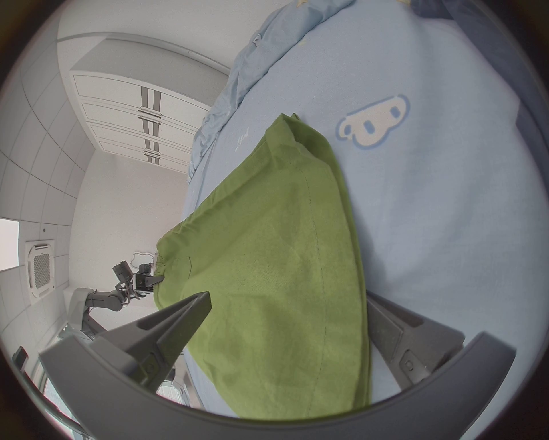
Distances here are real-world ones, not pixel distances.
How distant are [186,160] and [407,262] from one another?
227.8 cm

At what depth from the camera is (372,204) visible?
0.068 m

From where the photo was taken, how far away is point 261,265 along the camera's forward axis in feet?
0.365

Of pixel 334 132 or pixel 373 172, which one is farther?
pixel 334 132

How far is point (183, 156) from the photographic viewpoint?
66.54 inches

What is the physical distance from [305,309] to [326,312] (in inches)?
0.53

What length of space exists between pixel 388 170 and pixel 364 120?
0.136 feet

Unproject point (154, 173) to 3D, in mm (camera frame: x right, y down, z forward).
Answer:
(-1998, -781, 2008)

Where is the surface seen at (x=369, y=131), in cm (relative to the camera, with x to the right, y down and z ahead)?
(5.9, -5.5, 7.3)

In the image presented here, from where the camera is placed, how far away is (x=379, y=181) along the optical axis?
66 mm

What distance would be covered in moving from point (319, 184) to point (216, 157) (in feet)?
1.356

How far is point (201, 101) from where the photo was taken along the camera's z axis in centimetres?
88.7

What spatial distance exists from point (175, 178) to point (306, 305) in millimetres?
2893

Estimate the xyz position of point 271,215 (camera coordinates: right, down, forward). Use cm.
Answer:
(-0.2, -0.4, 11.7)

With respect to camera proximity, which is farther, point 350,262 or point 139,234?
point 139,234

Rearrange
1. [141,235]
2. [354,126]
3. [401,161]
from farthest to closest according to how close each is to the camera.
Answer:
[141,235] > [354,126] > [401,161]

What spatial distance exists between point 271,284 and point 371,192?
0.086 metres

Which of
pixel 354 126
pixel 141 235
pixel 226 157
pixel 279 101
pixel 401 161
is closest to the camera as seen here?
pixel 401 161

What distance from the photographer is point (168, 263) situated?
0.340 m

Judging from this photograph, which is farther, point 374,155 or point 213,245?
point 213,245

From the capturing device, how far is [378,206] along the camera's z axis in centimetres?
6.5

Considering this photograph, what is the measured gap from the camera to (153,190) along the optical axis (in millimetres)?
2207

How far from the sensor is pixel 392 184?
6.1cm
